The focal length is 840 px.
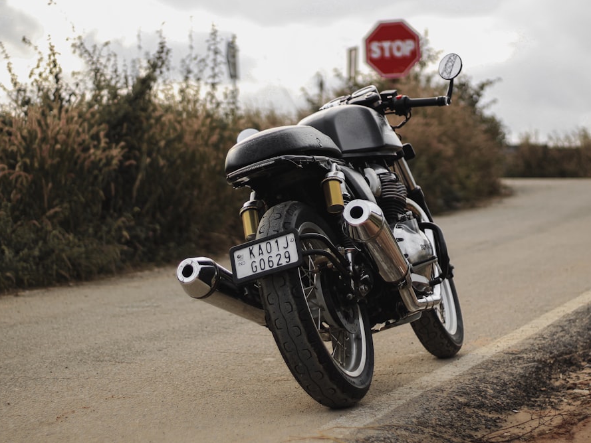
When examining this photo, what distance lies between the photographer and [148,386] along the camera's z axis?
14.4 feet

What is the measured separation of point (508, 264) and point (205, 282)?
568 centimetres

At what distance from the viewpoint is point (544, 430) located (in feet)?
12.2

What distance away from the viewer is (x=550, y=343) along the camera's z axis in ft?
16.7

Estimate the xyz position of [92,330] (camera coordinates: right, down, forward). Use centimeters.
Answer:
(-142, 77, 595)

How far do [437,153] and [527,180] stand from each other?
798 cm

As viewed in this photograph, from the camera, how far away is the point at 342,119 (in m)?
4.52

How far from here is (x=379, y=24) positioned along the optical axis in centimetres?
1775

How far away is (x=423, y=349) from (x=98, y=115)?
531 cm

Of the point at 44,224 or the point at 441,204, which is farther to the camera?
the point at 441,204

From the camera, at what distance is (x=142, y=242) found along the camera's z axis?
361 inches

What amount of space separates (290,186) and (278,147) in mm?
274

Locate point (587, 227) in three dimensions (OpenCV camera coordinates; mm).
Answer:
(4063, 83, 11705)

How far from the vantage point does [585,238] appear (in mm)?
10461

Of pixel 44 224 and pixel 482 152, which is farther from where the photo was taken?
pixel 482 152

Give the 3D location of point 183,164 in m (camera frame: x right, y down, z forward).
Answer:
(-1.30, -0.66, 9.79)

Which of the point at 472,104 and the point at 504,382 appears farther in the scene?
the point at 472,104

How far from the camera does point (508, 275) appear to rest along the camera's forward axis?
26.1 feet

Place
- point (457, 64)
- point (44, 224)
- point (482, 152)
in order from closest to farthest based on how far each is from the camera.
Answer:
point (457, 64) → point (44, 224) → point (482, 152)

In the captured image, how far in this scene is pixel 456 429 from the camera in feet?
11.8

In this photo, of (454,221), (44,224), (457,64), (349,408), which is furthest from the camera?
(454,221)

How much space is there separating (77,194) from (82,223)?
0.30 metres

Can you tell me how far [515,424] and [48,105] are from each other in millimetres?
6791
